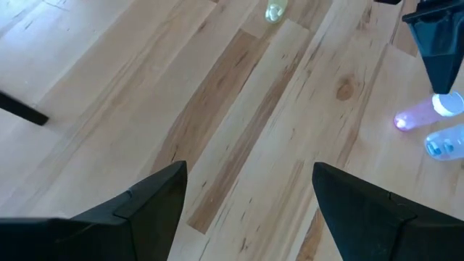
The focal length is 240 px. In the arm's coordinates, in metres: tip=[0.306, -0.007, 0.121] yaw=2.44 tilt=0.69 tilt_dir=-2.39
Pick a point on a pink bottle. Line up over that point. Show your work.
Pink bottle: pixel (440, 107)
Going straight down, the gripper lands at: (231, 195)
Error right in the picture: about 0.195 m
Error up in the picture: about 0.076 m
Picture right, in the arm's axes = (cos(yaw), sin(yaw)) = (cos(2.44), sin(2.44)) = (-0.764, 0.645)
Picture up, in the arm's axes = (-sin(yaw), cos(yaw)) = (-0.645, -0.764)
Move = error right * picture right + error up * picture up = 0.195 * (-0.764, 0.645) + 0.076 * (-0.645, -0.764) = (-0.198, 0.068) m
Target = tip + move = (0.306, -0.007) + (-0.198, 0.068) = (0.108, 0.061) m
Distance to move = sqrt((-0.198)^2 + 0.068^2) = 0.209 m
Already lined up (within 0.02 m)? 0.209 >= 0.02, so no
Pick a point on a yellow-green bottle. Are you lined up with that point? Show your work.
Yellow-green bottle: pixel (270, 15)
Going straight down, the gripper lands at: (231, 195)
Error right in the picture: about 0.049 m
Error up in the picture: about 0.224 m
Picture right, in the arm's axes = (cos(yaw), sin(yaw)) = (cos(2.44), sin(2.44)) = (-0.764, 0.645)
Picture up, in the arm's axes = (-sin(yaw), cos(yaw)) = (-0.645, -0.764)
Move = error right * picture right + error up * picture up = 0.049 * (-0.764, 0.645) + 0.224 * (-0.645, -0.764) = (-0.182, -0.140) m
Target = tip + move = (0.306, -0.007) + (-0.182, -0.140) = (0.124, -0.147) m
Distance to move = sqrt((-0.182)^2 + (-0.140)^2) = 0.230 m
Lined up (within 0.02 m)? 0.230 >= 0.02, so no
